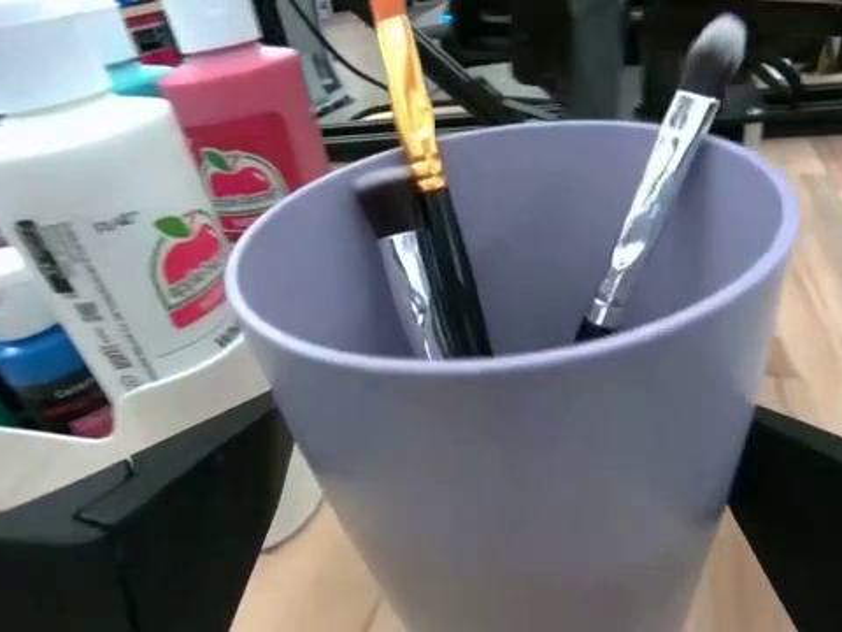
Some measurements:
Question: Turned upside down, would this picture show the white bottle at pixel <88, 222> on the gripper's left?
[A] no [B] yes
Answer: [A] no

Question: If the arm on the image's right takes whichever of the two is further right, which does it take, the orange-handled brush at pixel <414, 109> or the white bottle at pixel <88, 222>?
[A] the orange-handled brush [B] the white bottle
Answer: [A] the orange-handled brush

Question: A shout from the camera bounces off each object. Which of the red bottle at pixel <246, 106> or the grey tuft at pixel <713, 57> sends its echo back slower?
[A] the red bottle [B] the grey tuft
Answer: [A] the red bottle

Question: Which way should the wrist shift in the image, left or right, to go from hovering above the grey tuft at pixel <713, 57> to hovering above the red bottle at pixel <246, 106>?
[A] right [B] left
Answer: [B] left

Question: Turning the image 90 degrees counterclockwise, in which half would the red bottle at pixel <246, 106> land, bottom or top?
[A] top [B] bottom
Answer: [B] bottom

